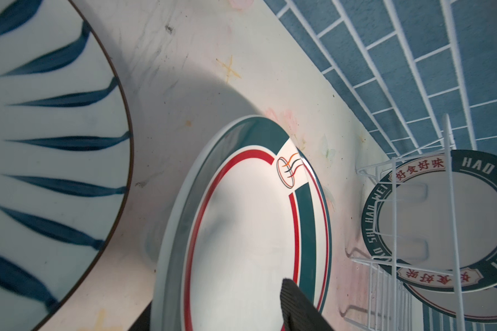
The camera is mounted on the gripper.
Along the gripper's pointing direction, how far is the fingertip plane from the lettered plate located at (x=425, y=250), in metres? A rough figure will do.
0.12 metres ahead.
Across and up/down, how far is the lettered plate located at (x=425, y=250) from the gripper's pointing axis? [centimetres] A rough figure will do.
Go 27 centimetres right and 10 centimetres down.
